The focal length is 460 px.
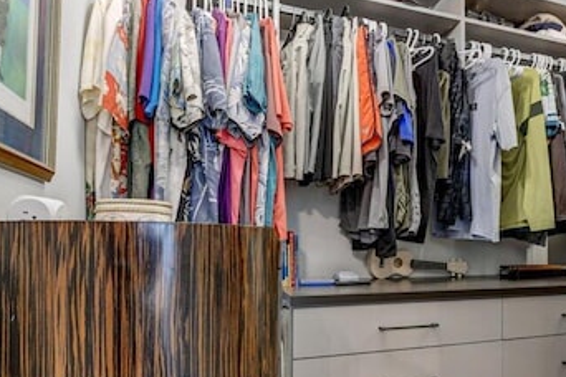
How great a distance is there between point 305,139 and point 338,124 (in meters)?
0.13

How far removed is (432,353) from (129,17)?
1.44 meters

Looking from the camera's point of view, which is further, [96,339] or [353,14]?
[353,14]

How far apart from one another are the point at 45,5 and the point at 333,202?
47.5 inches

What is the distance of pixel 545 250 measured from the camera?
88.1 inches

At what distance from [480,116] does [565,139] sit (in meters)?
0.39

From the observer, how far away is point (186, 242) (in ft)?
1.93

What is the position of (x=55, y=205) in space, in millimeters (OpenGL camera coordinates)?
(-358, -36, -852)

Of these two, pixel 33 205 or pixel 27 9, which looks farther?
pixel 27 9

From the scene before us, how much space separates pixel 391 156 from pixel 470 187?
0.40m

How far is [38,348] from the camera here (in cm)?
57

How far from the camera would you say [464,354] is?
4.49 feet

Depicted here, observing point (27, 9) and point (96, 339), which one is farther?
point (27, 9)

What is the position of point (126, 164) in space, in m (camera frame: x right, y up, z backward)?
(-0.47, 0.06, -1.62)

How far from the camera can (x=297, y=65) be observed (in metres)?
1.78

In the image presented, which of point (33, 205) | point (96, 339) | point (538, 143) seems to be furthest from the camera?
point (538, 143)

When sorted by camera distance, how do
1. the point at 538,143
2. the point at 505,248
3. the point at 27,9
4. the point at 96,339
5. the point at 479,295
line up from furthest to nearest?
the point at 505,248
the point at 538,143
the point at 479,295
the point at 27,9
the point at 96,339

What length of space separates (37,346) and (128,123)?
1.13 m

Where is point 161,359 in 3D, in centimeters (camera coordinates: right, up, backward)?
(-14, -20, -56)

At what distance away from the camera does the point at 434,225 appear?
189 centimetres

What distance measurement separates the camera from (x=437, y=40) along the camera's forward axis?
76.2 inches

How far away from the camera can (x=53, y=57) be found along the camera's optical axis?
118cm

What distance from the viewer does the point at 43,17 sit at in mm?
1111
